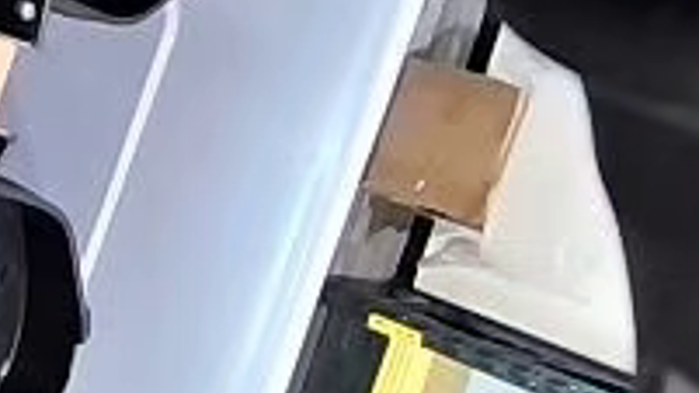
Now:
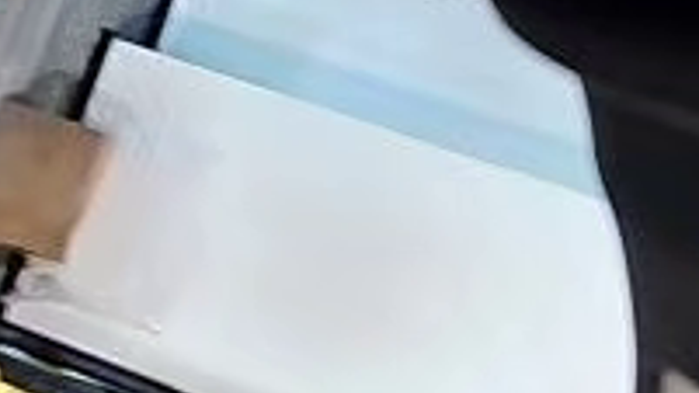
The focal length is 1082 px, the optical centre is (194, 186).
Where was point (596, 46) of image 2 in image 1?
on the gripper
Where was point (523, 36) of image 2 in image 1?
on the gripper
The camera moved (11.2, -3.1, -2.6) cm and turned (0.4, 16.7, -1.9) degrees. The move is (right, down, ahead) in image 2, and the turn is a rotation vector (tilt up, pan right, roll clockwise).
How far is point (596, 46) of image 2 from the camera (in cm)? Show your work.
Match in image 1: it moves with the camera, so can't triangulate
Depth by eye ≈ 6.2 cm
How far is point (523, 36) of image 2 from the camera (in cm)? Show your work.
Match in image 1: it moves with the camera, so can't triangulate
Depth by eye ≈ 6.9 cm
